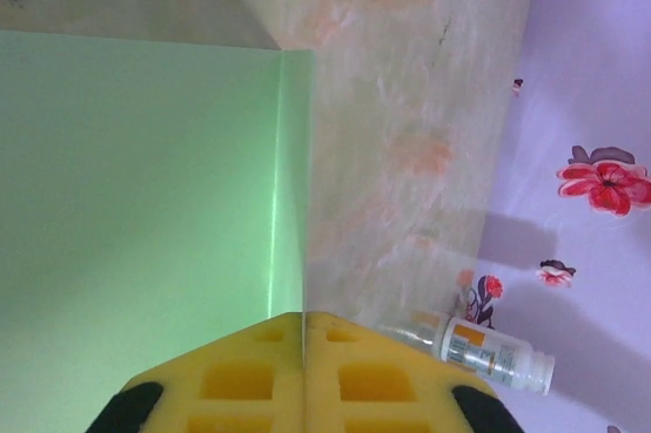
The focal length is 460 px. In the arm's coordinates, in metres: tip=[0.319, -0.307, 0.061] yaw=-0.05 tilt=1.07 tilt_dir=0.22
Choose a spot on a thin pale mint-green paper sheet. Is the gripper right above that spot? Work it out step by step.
Thin pale mint-green paper sheet: at (126, 176)
Where the gripper would land: (149, 255)
Gap right in the picture ≈ -0.004 m
Gap up in the picture ≈ 0.023 m
Picture right, in the arm's axes = (cos(yaw), sin(yaw)) = (cos(-0.05), sin(-0.05)) = (0.999, -0.050)
Picture up, in the arm's axes = (-sin(yaw), cos(yaw)) = (0.050, 0.999)
Move = gap right × picture right + gap up × picture up = -0.004 × (0.999, -0.050) + 0.023 × (0.050, 0.999) = (-0.003, 0.023) m
Goal = tip + move = (0.319, -0.307) + (-0.003, 0.023) = (0.316, -0.284) m
Length of the move = √((-0.003)² + 0.023²) = 0.023 m
Lined up (within 0.02 m)? 0.023 ≥ 0.02, so no
